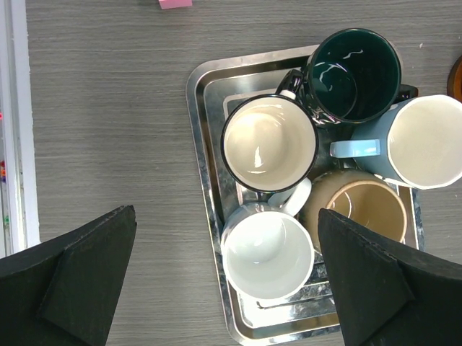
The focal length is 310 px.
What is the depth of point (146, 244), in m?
0.379
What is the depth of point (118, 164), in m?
0.370
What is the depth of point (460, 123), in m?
0.274
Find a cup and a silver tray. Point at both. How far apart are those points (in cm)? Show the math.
Cup: pixel (414, 147), depth ≈ 30.1 cm
Silver tray: pixel (297, 317), depth ≈ 39.4 cm
Difference across the image ≈ 22.8 cm
Depth difference = 39.4 - 30.1 = 9.3 cm
Distance = √(difference across the image² + depth difference²) = √(22.8² + 9.3²) = 24.6 cm
